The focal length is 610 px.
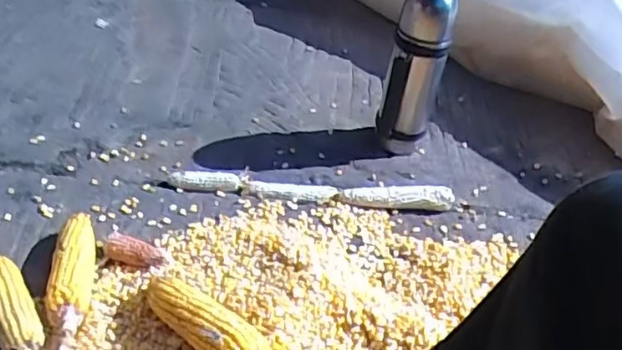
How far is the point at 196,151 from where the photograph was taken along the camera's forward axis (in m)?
1.089

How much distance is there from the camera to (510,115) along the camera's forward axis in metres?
1.293

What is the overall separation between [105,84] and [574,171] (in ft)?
2.993

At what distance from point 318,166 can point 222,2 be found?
0.576 metres

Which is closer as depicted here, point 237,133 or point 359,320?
point 359,320

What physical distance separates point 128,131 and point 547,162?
0.794 meters

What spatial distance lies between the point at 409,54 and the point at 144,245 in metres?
0.518

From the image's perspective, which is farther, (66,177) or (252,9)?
(252,9)

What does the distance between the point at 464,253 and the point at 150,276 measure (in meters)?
0.482

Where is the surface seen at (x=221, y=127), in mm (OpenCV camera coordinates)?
(-164, -86, 1120)

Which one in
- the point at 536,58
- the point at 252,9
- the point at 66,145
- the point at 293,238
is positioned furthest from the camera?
the point at 252,9

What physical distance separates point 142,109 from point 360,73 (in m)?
0.460

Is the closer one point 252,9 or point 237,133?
point 237,133

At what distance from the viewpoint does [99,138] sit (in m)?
1.074

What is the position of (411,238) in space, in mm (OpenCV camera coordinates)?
(161, 101, 981)

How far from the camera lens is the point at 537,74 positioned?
1.327m

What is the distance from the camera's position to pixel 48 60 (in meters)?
1.188

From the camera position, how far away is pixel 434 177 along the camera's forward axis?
3.597ft

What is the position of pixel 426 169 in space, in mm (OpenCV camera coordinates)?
(211, -10, 1117)

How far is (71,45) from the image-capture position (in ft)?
4.029

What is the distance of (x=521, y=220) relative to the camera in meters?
1.065

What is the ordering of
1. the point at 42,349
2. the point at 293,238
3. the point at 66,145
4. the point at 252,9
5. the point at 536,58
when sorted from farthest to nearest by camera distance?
1. the point at 252,9
2. the point at 536,58
3. the point at 66,145
4. the point at 293,238
5. the point at 42,349

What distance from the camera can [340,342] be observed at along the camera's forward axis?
76.0 cm
